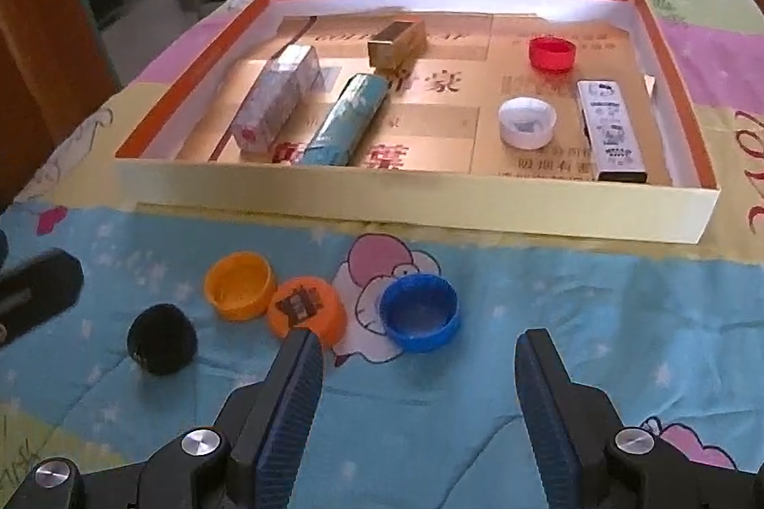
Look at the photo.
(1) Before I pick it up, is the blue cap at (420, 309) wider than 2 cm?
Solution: yes
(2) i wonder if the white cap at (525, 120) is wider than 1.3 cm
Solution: yes
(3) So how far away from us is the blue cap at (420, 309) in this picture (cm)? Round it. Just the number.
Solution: 20
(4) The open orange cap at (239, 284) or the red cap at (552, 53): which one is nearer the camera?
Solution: open orange cap
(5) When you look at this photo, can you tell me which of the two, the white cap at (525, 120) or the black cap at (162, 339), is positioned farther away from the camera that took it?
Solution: white cap
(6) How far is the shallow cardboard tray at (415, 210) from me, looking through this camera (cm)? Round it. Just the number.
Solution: 23
